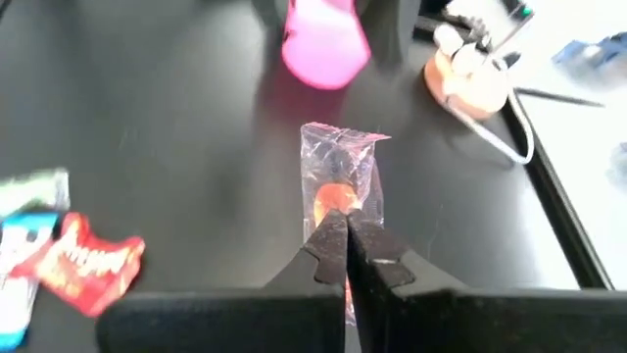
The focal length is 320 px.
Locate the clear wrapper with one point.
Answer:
(335, 186)

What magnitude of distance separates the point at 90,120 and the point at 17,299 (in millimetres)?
165

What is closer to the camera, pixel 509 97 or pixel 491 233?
pixel 491 233

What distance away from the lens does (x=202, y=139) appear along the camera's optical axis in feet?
1.10

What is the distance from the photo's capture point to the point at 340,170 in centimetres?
11.8

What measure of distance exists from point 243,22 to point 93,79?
0.688ft

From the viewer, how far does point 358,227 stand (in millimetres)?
88

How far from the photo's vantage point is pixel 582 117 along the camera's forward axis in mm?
2207

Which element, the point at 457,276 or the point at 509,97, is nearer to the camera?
the point at 457,276

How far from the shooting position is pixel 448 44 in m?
0.50

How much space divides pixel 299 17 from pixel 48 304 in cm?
34.8

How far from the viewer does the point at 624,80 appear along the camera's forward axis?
9.184ft

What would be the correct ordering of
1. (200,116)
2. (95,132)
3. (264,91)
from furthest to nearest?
1. (264,91)
2. (200,116)
3. (95,132)

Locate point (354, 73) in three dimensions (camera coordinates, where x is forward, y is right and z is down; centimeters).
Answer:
(43.0, 5.7, -13.7)

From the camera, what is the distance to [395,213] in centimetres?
37.5

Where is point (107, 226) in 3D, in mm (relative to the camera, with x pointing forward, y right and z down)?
(268, -174, 44)

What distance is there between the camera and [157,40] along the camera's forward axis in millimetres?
378

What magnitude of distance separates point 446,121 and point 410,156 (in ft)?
0.37
